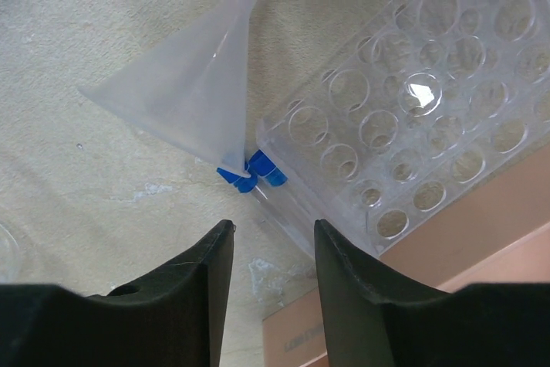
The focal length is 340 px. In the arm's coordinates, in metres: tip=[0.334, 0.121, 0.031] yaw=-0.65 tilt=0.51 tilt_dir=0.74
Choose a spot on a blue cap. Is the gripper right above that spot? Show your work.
Blue cap: pixel (262, 165)
Spot straight below the gripper: (269, 203)
Error right in the image ≈ -0.003 m
Error up in the image ≈ 0.022 m
Image right, in the arm's axes = (cos(yaw), sin(yaw)) = (cos(-0.65), sin(-0.65)) = (0.796, -0.605)
Image up, in the arm's axes = (-sin(yaw), cos(yaw)) = (0.605, 0.796)
Move = error right * image right + error up * image up = -0.003 * (0.796, -0.605) + 0.022 * (0.605, 0.796) = (0.011, 0.019) m
Goal = tip + move = (0.334, 0.121) + (0.011, 0.019) = (0.345, 0.140) m
Length of the move = sqrt(0.011^2 + 0.019^2) = 0.022 m
Lined up (within 0.02 m)? 0.022 >= 0.02, so no
